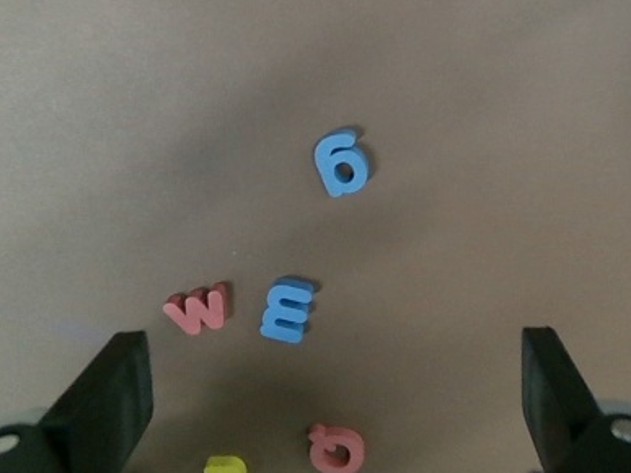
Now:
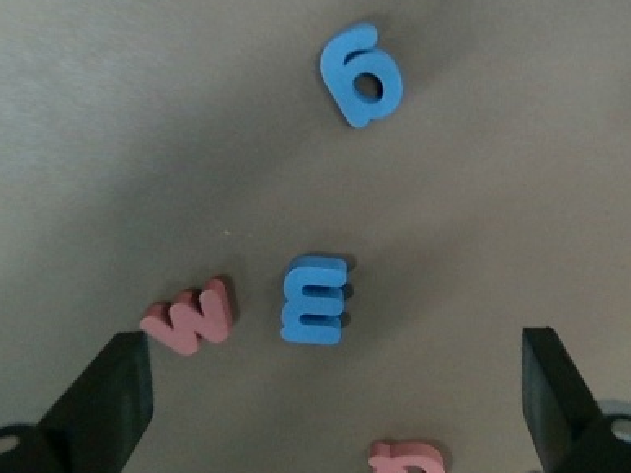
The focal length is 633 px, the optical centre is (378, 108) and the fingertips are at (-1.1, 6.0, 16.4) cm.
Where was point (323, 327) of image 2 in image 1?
[290, 329]
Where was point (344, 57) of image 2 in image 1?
[332, 150]
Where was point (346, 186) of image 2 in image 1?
[321, 234]
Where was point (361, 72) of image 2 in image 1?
[341, 161]
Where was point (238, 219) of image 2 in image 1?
[243, 244]
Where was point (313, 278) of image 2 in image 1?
[289, 293]
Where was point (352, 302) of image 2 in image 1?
[314, 315]
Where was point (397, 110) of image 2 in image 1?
[361, 189]
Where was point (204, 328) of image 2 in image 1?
[207, 317]
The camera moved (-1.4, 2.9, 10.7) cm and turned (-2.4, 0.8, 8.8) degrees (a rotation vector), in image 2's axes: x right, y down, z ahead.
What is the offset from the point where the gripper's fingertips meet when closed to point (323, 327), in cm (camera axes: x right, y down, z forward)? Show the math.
Same point in image 1: (290, 329)
Lens distortion: small, but the point shifts too little to triangulate reliably
Depth ≈ 25.0 cm
Right of the camera = (x - centre x) × depth / focal length = (323 - 378) × 25.0 / 633 = -2.2 cm
Down from the camera = (y - centre y) × depth / focal length = (327 - 108) × 25.0 / 633 = 8.6 cm
Offset = (right, down, depth) - fingertips = (-2.2, 8.6, 25.0) - (-1.1, 6.0, 16.4) = (-1.1, 2.6, 8.6) cm
Would closing now pinch that exact spot? no
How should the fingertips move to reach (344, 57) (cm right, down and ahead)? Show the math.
Same point in image 1: (332, 150)
Lens distortion: small
Without the rotation = (332, 150) rotated by (2.4, -0.8, -8.8) degrees = (328, 131)
Disparity in y = 131 - 57 = 74 px
Pixels from centre = 131 - 108 = 23 px
Depth = (focal length × move down - pixels from centre × move ahead) / disparity = (633 × 2.9 - 23 × 10.7) / 74 = (1835.7 - 246.1) / 74 = 1589.6 / 74 = 21.5 cm
Right of the camera = (x - centre x) × depth / focal length = (344 - 378) × 21.5 / 633 = -1.2 cm
Down from the camera = (y - centre y) × depth / focal length = (57 - 108) × 21.5 / 633 = -1.7 cm
Offset = (right, down, depth) - fingertips = (-1.2, -1.7, 21.5) - (-1.1, 6.0, 16.4) = (-0.1, -7.7, 5.1) cm
Would closing now pinch that exact spot? no
